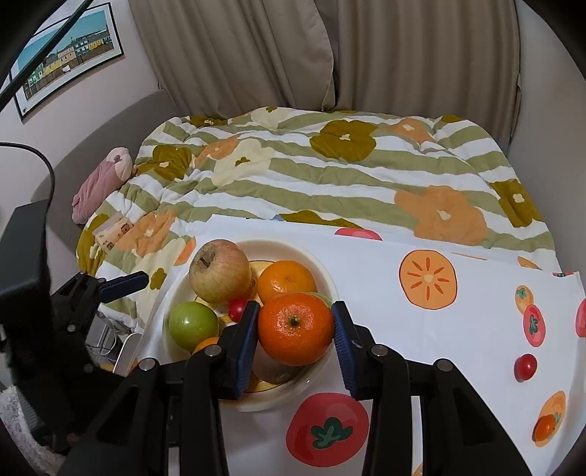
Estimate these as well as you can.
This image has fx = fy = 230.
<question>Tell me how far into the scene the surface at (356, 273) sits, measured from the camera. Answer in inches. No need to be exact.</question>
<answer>10 in</answer>
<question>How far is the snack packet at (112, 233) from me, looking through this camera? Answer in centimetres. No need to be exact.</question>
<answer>60 cm</answer>
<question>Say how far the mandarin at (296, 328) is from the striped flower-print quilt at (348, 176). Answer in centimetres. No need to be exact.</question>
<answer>64 cm</answer>
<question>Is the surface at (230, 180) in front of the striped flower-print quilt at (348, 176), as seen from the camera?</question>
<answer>nope</answer>
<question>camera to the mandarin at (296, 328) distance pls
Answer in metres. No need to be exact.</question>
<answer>0.10 m</answer>
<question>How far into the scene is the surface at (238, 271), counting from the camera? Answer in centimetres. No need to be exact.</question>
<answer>22 cm</answer>
